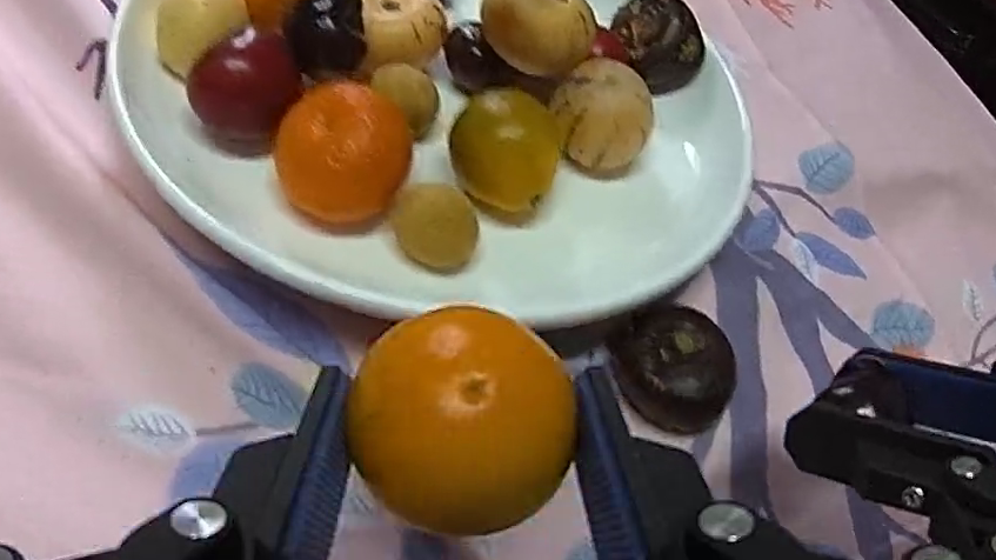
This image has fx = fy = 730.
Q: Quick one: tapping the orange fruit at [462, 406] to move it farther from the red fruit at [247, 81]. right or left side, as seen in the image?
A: Left.
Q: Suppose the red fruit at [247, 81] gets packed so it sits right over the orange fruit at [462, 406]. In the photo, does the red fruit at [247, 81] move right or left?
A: Right.
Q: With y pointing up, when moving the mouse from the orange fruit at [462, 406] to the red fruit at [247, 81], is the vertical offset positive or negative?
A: Positive.
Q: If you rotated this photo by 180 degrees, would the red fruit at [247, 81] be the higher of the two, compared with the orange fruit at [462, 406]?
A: No.
